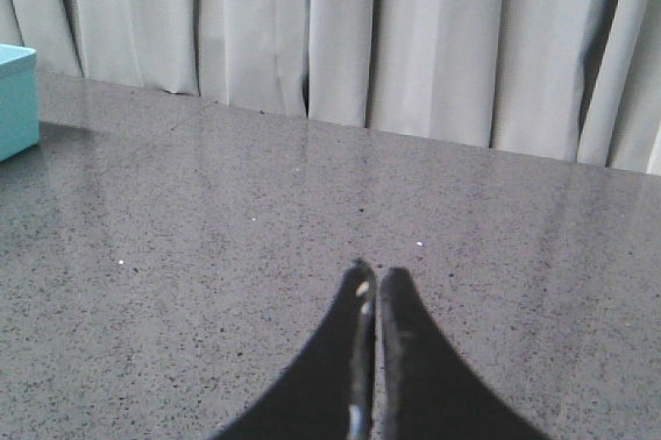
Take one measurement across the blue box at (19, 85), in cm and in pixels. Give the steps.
Actual size ≈ 10.8 cm
Edge pixels: (19, 47), (19, 150)
Size in pixels = 150 - 47 = 103 px
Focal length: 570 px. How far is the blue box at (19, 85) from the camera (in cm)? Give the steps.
Distance from the camera = focal length · actual size / size in pixels = 570 · 10.8 / 103 = 59.8 cm
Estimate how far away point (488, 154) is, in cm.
71.7
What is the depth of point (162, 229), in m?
0.505
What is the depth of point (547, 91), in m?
0.700
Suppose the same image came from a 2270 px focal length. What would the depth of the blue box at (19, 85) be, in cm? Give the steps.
Distance from the camera = focal length · actual size / size in pixels = 2270 · 10.8 / 103 = 238.0 cm
